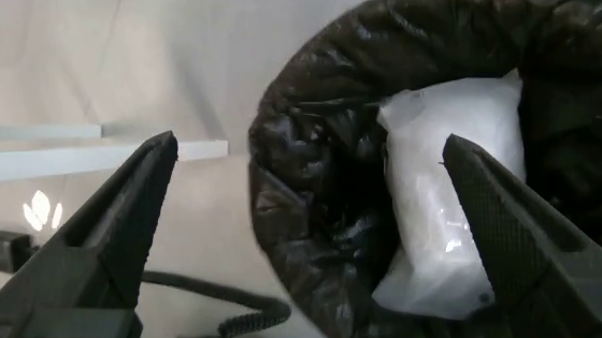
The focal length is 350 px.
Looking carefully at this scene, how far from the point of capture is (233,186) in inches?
24.17

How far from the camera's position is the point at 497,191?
0.381ft

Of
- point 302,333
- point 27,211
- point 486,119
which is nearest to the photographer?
point 486,119

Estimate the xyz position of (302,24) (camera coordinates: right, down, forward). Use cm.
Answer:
(0.2, -22.2, 53.0)

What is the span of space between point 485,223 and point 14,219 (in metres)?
1.14

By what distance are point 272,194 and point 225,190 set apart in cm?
37.9

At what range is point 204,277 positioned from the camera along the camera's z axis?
2.132 ft

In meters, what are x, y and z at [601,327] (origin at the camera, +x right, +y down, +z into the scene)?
(0.064, 0.034, 0.076)

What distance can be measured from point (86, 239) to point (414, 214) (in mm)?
204

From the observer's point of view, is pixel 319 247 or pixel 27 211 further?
pixel 27 211

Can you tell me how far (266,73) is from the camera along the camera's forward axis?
572 millimetres

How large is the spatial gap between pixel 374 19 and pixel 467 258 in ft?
0.54

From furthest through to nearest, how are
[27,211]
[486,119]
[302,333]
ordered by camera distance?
[27,211] > [302,333] > [486,119]

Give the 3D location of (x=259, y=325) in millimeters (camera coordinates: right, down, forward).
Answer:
(-69, 260, 578)

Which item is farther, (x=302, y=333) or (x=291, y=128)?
(x=302, y=333)

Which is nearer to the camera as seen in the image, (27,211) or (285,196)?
(285,196)

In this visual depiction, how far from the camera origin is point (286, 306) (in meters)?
0.58

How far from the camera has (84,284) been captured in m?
0.08

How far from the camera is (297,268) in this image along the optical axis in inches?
10.64

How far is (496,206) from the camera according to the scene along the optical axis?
0.381 ft

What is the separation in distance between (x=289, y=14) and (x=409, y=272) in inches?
17.14

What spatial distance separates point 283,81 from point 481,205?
16.6 centimetres

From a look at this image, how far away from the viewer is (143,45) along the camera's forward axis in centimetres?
67.9
